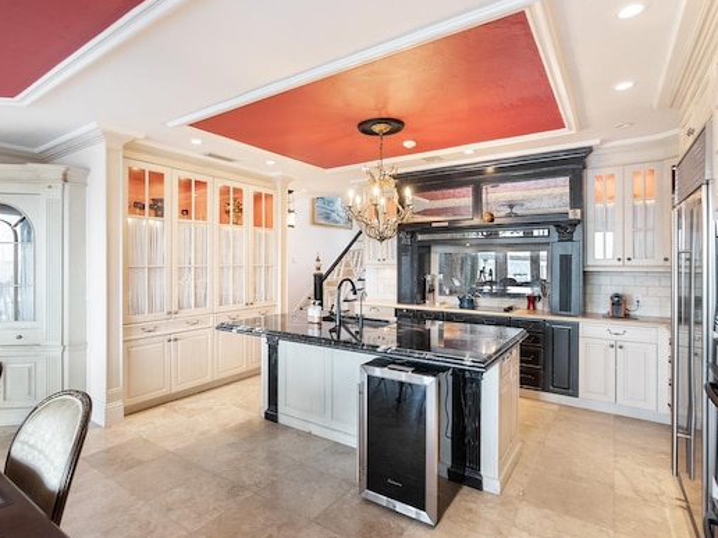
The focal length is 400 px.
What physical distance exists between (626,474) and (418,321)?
1.84 meters

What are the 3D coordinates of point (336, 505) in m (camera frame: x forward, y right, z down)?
(2.48, -0.15, 1.48)

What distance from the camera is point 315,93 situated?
2.84m

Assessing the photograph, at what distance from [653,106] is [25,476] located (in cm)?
453

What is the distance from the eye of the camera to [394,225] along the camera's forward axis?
349 cm

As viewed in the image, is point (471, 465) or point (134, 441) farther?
point (134, 441)

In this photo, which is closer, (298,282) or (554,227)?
(554,227)

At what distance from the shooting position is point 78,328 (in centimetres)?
375

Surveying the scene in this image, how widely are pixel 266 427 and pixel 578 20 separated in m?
3.71

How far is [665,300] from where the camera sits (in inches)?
173

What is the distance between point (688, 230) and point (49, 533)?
3.22 metres

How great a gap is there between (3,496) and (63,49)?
2315 mm

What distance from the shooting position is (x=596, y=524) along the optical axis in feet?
7.87

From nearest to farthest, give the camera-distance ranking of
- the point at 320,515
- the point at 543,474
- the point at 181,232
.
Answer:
the point at 320,515 < the point at 543,474 < the point at 181,232

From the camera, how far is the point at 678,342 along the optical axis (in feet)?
8.87

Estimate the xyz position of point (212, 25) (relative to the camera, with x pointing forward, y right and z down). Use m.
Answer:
(2.03, -0.76, -1.25)

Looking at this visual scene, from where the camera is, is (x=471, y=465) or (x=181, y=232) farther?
(x=181, y=232)

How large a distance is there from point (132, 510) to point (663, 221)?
517cm

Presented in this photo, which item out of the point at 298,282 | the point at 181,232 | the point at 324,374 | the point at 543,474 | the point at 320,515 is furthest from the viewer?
the point at 298,282

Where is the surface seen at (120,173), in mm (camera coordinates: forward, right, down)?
(3692, -2285, -914)

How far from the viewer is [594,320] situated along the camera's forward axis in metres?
4.24

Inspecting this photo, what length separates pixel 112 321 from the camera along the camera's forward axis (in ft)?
12.0

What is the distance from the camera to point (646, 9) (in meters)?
2.04
